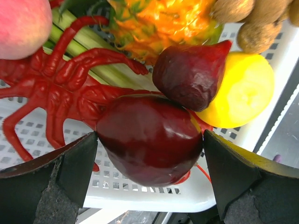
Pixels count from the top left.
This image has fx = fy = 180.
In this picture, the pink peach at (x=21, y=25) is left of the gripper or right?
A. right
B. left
B
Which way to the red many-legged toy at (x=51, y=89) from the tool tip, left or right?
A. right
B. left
B
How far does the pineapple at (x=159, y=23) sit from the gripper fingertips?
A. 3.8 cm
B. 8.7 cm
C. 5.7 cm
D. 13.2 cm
B
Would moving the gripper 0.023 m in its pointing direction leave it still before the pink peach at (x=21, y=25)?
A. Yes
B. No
A
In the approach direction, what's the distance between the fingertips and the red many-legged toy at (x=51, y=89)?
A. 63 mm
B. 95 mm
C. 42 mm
C
